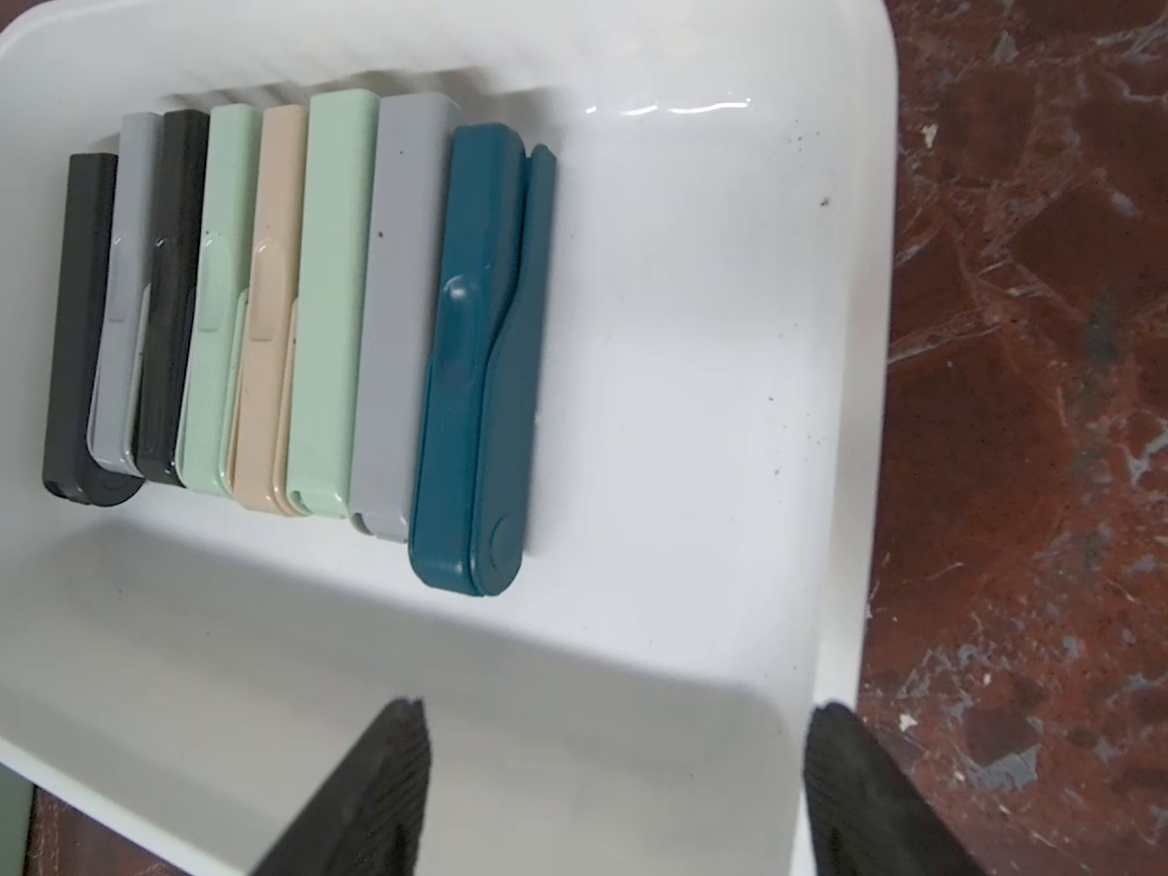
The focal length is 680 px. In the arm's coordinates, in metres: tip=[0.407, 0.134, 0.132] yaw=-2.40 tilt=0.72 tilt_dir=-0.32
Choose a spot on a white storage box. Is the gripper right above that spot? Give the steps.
White storage box: pixel (167, 648)
Spot straight below the gripper: (765, 585)
Error right in the picture: about -0.247 m
Error up in the picture: about -0.041 m
Picture right, in the arm's axes = (cos(yaw), sin(yaw)) = (cos(-2.40), sin(-2.40)) = (-0.737, -0.675)
Picture up, in the arm's axes = (-sin(yaw), cos(yaw)) = (0.675, -0.737)
Move = error right * picture right + error up * picture up = -0.247 * (-0.737, -0.675) + (-0.041) * (0.675, -0.737) = (0.154, 0.197) m
Target = tip + move = (0.407, 0.134) + (0.154, 0.197) = (0.561, 0.331) m
Length of the move = sqrt(0.154^2 + 0.197^2) = 0.250 m
Lined up (within 0.02 m)? 0.250 >= 0.02, so no
